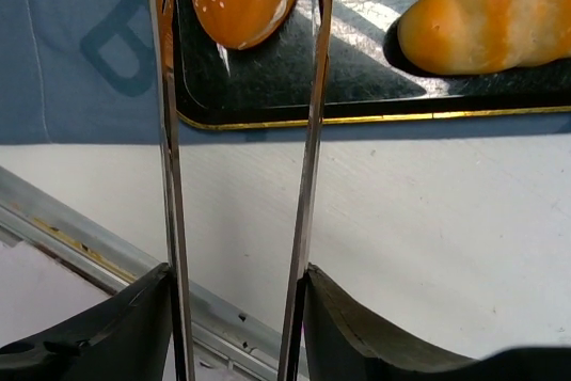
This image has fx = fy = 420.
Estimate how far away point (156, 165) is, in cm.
26.6
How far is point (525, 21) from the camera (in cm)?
18.8
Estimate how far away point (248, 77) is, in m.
0.244
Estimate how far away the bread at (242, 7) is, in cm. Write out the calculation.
Actual size ≈ 4.9 cm
Endpoints: (194, 7), (290, 7)
Size in the image = 290 - 194 = 96 px
Distance = focal length × actual size / size in the image = 420 × 4.9 / 96 = 21.4 cm
